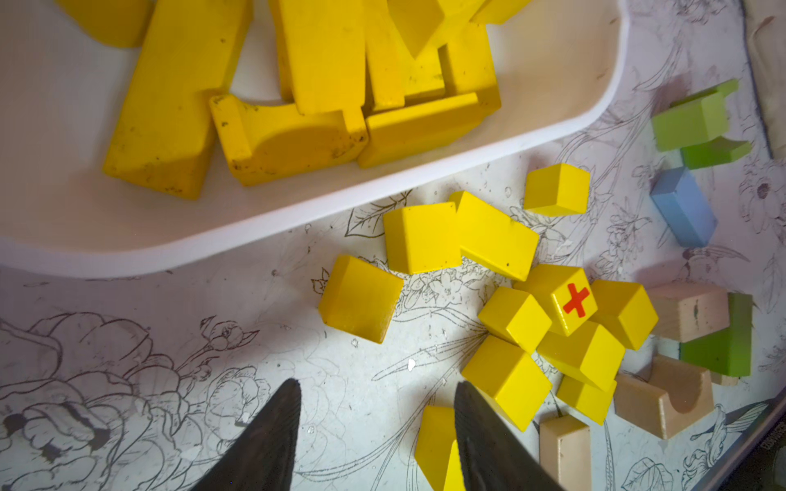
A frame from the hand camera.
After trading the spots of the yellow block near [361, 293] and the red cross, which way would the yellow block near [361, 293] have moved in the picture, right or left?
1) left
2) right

2)

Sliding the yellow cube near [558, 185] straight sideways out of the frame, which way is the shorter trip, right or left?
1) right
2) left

1)

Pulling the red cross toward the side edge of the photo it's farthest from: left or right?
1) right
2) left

2)

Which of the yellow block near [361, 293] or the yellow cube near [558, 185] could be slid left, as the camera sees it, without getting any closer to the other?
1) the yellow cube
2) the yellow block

2)

